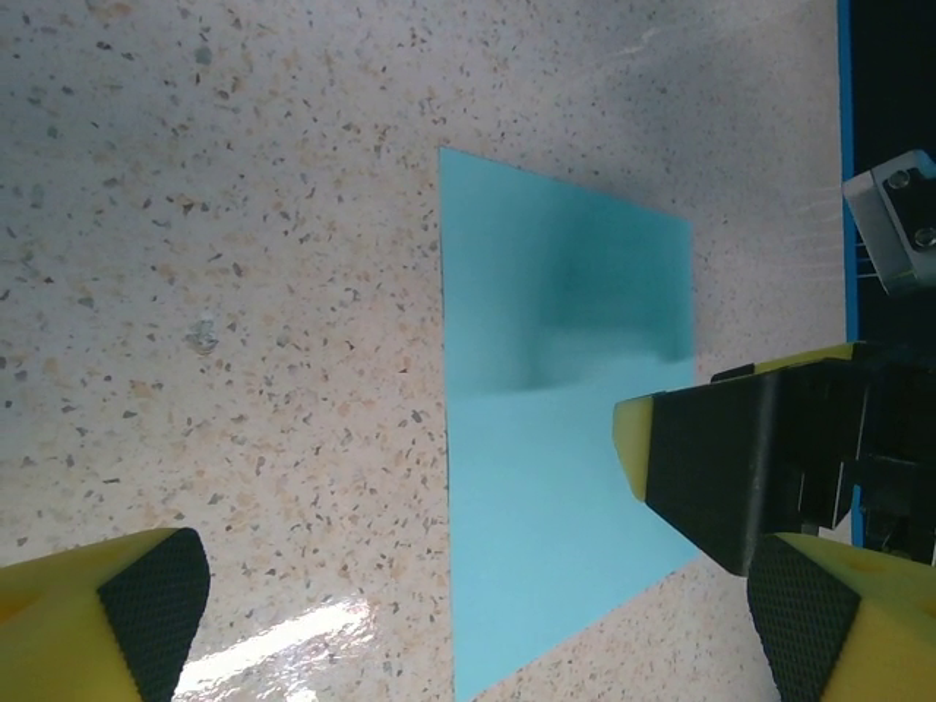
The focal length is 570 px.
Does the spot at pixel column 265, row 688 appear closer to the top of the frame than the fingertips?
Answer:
no
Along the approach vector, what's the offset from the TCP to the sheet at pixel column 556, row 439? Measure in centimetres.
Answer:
13.2
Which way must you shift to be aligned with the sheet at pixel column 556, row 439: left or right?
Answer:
right
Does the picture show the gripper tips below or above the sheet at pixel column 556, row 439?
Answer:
below
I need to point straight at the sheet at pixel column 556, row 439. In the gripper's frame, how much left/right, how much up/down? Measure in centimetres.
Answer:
right: 3.4; down: 7.1
